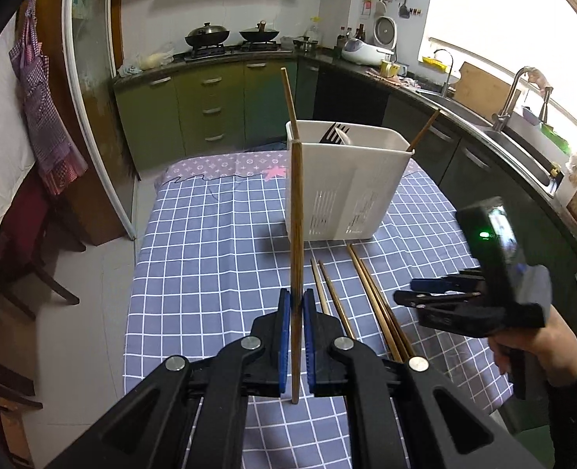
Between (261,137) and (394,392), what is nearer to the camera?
(394,392)

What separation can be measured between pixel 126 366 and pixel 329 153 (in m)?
0.339

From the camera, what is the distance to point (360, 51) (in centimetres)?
114.3

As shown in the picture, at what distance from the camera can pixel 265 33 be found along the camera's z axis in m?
1.280

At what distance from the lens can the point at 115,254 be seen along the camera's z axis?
3.772 ft

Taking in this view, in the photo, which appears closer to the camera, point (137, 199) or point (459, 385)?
point (459, 385)

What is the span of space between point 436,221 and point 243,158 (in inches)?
16.16

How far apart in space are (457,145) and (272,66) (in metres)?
1.326

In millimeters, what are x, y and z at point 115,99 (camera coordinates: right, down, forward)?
(-1142, -884, 1075)

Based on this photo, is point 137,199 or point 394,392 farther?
point 137,199

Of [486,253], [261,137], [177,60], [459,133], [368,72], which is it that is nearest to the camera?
[486,253]

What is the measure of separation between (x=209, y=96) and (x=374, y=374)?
1.736m

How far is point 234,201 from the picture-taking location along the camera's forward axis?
0.397 meters

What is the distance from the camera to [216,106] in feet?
4.809

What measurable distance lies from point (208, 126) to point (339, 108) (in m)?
0.930

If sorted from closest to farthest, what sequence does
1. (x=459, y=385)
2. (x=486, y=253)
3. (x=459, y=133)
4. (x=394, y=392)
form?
(x=394, y=392)
(x=486, y=253)
(x=459, y=385)
(x=459, y=133)

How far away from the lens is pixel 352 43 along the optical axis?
1162 mm

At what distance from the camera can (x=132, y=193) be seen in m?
1.385

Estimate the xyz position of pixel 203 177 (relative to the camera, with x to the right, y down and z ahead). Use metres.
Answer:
(-0.168, -0.113, 0.444)

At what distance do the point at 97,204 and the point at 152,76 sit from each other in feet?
2.790

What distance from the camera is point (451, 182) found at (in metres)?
0.766

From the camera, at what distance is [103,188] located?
0.958 m

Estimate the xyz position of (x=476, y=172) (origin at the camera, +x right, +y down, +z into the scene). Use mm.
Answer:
(670, -225, 644)
